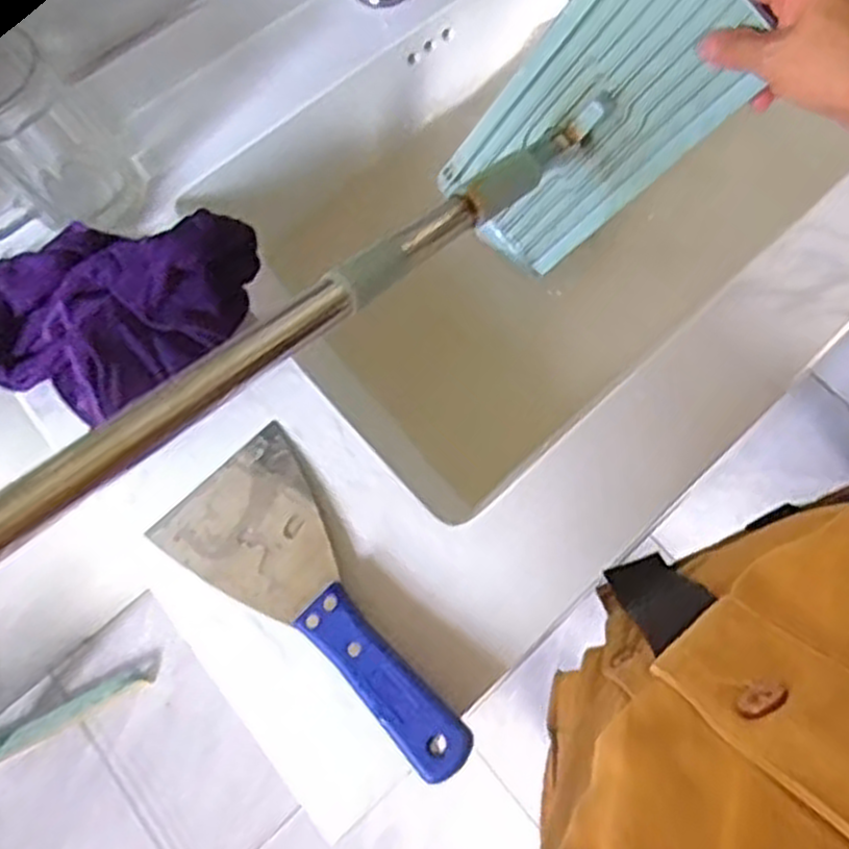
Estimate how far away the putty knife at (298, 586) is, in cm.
46.5
